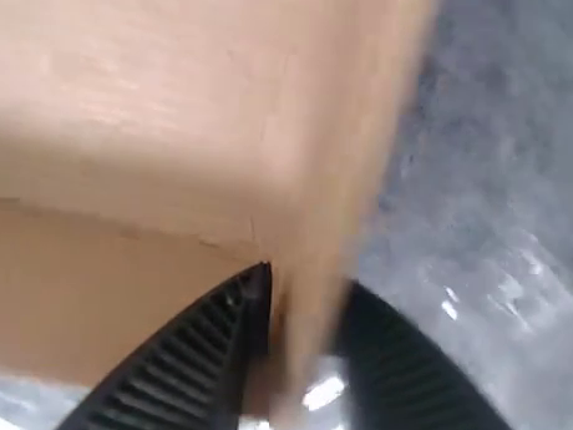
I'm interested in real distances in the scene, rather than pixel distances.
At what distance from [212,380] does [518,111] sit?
0.09 m

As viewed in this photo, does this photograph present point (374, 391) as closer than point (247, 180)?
Yes

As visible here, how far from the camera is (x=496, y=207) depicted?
13.6 centimetres

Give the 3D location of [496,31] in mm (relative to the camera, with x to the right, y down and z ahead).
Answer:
(45, -39, 117)

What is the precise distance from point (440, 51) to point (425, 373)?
6.8 cm

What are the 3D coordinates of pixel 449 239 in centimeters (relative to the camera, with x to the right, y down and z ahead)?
(4.2, 0.6, 14.3)

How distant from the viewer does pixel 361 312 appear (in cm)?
11.8

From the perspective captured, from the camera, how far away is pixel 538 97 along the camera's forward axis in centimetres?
12.2

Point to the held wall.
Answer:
[339, 182]

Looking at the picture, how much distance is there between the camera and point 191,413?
92 mm

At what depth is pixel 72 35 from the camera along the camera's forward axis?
0.445 feet

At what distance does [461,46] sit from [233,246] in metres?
0.08

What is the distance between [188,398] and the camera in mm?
95

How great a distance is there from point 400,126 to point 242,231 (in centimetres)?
5.3

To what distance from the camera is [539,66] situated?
0.12 m

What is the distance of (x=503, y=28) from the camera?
0.12 meters

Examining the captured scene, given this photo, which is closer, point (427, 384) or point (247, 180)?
point (427, 384)
